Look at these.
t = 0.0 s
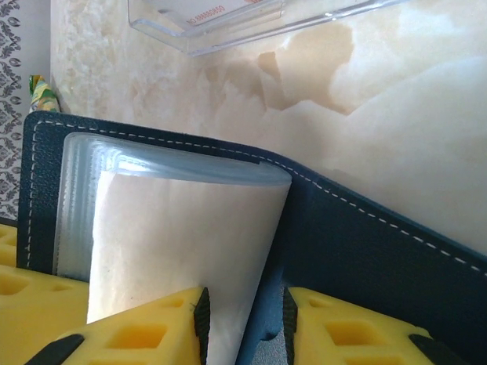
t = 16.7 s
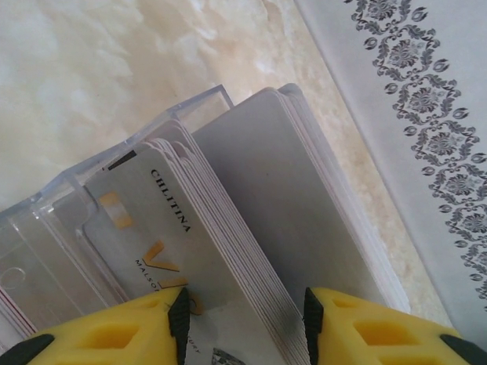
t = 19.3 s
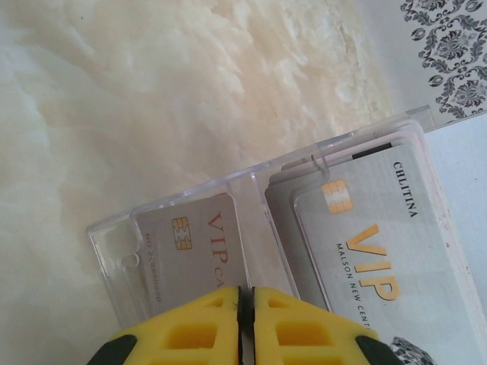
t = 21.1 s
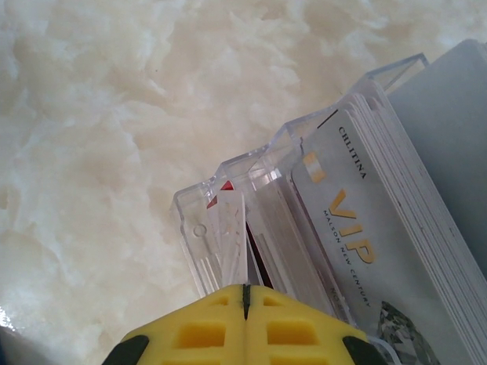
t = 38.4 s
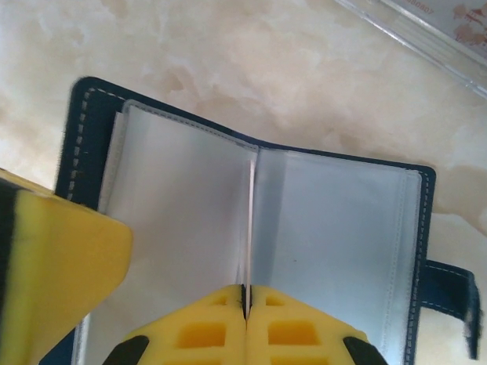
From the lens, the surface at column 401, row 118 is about 14.4 centimetres away.
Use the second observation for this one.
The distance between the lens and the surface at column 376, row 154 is 40.1 centimetres.
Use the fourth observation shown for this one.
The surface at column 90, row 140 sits 18.2 centimetres from the camera.
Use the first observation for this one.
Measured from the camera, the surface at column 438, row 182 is 7.1 centimetres away.
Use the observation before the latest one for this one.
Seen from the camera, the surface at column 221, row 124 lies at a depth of 19.6 centimetres.
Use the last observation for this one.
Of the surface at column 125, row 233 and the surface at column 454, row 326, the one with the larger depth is the surface at column 454, row 326.
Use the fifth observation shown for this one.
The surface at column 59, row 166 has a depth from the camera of 7.8 centimetres.
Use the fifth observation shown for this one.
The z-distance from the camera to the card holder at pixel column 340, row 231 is 13.4 centimetres.
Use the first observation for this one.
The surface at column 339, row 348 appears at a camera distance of 5.8 centimetres.
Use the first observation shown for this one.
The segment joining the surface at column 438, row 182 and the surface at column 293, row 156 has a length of 4.5 centimetres.
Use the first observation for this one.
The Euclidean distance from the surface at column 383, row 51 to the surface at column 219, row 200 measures 5.8 centimetres.
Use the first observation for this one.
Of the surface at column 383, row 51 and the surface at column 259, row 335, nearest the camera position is the surface at column 383, row 51.
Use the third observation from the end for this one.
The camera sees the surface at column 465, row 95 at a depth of 35.8 centimetres.
